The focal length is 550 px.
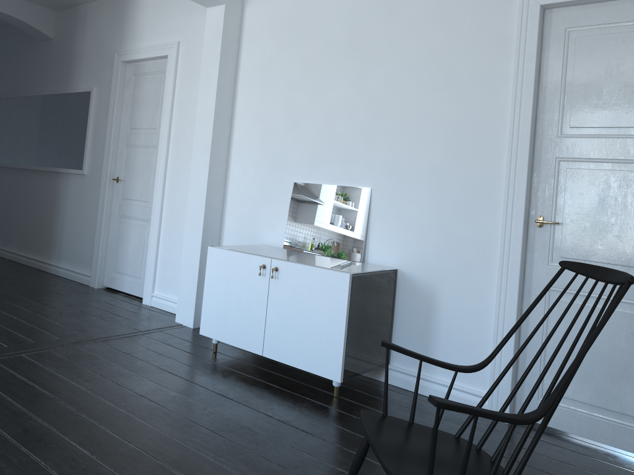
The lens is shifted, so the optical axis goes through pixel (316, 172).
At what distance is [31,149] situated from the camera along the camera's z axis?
21.9 feet

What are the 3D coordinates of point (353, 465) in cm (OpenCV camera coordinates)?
(13, 105, 195)

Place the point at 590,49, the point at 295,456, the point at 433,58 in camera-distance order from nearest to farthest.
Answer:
the point at 295,456 → the point at 590,49 → the point at 433,58

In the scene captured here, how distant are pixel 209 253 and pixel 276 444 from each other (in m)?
1.57

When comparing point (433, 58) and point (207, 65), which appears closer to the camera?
point (433, 58)

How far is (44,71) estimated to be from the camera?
671cm

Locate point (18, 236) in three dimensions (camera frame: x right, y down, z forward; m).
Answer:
(-3.68, 0.79, 6.73)

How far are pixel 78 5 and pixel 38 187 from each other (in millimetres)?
2216

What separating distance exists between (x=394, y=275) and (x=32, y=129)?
650cm

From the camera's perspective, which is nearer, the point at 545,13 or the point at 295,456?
the point at 295,456

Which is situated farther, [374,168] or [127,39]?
[127,39]

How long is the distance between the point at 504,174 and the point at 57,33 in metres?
5.70

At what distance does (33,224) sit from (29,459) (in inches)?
195

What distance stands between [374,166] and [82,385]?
86.2 inches

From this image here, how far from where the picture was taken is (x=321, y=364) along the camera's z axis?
124 inches

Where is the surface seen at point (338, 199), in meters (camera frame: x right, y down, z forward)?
(0.15, 0.19, 3.84)

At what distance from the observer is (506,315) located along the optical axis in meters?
3.06

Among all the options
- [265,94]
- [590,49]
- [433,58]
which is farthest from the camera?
[265,94]

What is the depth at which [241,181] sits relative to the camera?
446 cm

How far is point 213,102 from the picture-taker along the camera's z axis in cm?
446

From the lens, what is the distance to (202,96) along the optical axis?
4546mm

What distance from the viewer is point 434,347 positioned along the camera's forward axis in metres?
3.33

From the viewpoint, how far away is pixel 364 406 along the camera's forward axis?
120 inches
